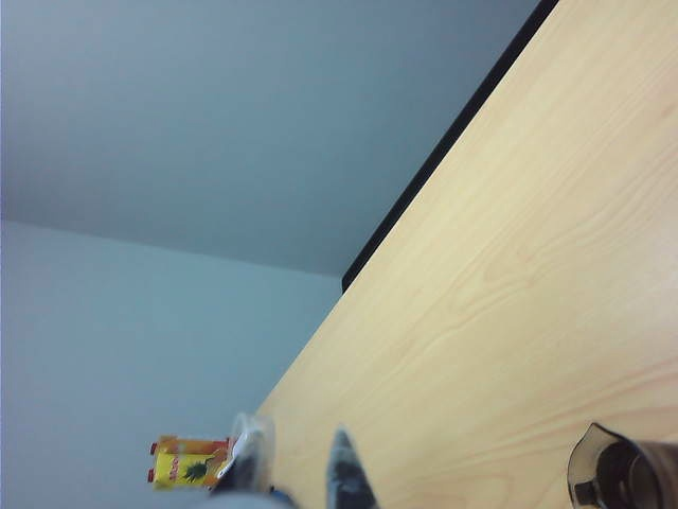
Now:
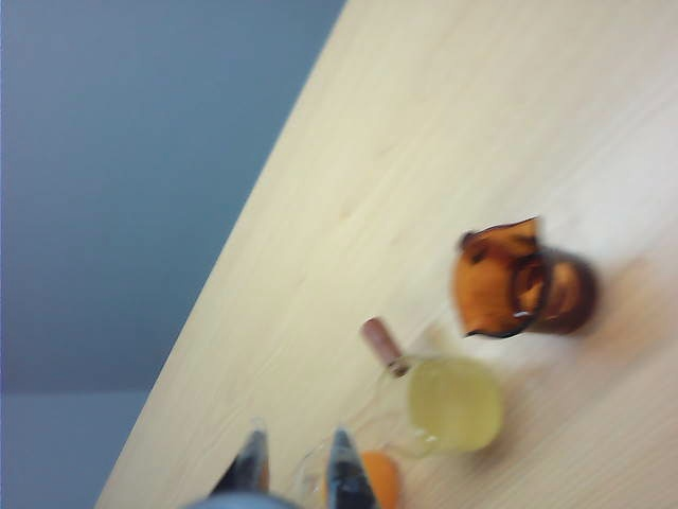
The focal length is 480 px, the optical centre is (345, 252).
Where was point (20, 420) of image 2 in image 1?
[221, 282]
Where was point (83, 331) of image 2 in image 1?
[278, 211]
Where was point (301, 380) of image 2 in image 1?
[648, 258]
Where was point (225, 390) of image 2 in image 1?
[482, 267]
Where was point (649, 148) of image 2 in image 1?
out of view
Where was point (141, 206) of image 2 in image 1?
[345, 86]
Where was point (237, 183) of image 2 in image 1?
[447, 67]
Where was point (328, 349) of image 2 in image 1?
out of view
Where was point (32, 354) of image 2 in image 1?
[235, 225]
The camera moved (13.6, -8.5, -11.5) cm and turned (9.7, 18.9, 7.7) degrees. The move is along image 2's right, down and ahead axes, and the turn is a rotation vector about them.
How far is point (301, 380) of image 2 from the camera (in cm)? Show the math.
In image 1: (648, 258)
Lens distortion: small
Corrected for the turn = (648, 258) rotated by (-9.7, -18.9, -7.7) degrees = (464, 308)
Disparity in x = 464 − 301 = 163 px
Pixels from centre = 464 − 345 = 119 px
Depth = (focal length × move right − pixels from centre × move ahead) / disparity = (480 × 13.6 − 119 × (-11.5)) / 163 = (6528 − (-1368.5)) / 163 = 7896.5 / 163 = 48.4 cm
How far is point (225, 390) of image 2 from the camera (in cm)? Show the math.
In image 1: (482, 267)
Lens distortion: small
Corrected for the turn = (482, 267) rotated by (-9.7, -18.9, -7.7) degrees = (327, 340)
Disparity in x = 327 − 225 = 102 px
Pixels from centre = 327 − 345 = -18 px
Depth = (focal length × move right − pixels from centre × move ahead) / disparity = (480 × 13.6 − (-18) × (-11.5)) / 102 = (6528 − 207) / 102 = 6321 / 102 = 62.0 cm
